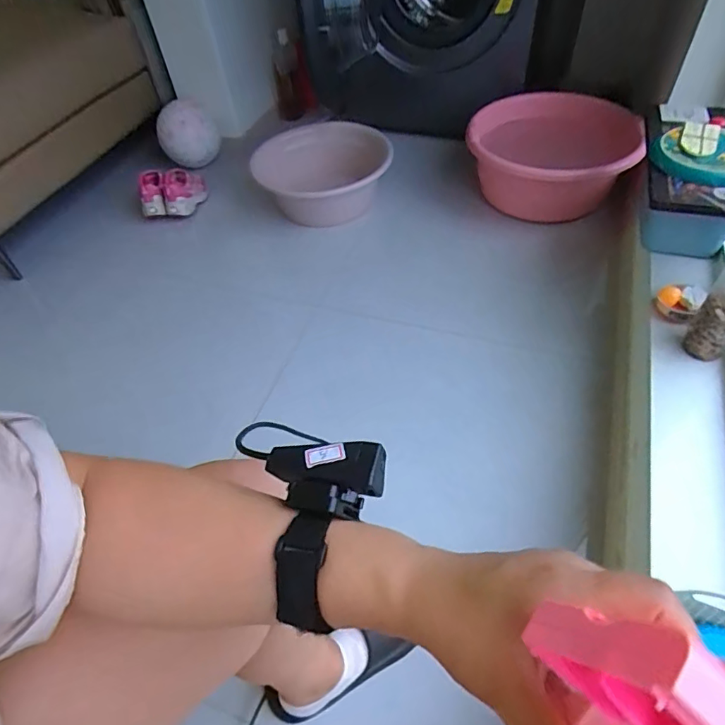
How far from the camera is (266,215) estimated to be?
1379 mm

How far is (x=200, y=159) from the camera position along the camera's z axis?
1.60 meters

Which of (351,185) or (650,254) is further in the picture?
(351,185)

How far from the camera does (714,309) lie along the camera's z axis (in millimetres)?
757

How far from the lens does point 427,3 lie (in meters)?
2.01

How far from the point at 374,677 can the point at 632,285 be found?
2.951ft

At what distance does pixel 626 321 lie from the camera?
1030mm

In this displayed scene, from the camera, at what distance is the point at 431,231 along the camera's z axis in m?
1.42

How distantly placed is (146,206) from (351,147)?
62.5 cm

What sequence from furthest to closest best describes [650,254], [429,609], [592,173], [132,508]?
[592,173] → [650,254] → [132,508] → [429,609]

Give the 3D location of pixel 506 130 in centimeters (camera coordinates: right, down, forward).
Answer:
(44.9, -72.1, 151.3)

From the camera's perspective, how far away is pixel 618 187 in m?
1.30

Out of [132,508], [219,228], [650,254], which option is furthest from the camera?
[219,228]

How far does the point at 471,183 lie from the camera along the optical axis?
1.47 meters

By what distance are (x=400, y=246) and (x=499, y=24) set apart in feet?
2.61

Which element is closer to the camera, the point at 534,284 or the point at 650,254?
the point at 650,254

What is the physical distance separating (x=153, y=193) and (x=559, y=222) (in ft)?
3.77

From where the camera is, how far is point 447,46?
5.036ft

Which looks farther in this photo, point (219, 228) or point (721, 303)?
point (219, 228)

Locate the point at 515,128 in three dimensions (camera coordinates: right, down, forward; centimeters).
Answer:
(47.7, -72.7, 151.2)

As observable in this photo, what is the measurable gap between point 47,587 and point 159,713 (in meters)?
0.18

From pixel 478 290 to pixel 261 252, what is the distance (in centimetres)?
63.6

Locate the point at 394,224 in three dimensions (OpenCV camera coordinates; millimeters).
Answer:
(93, -400, 1409)
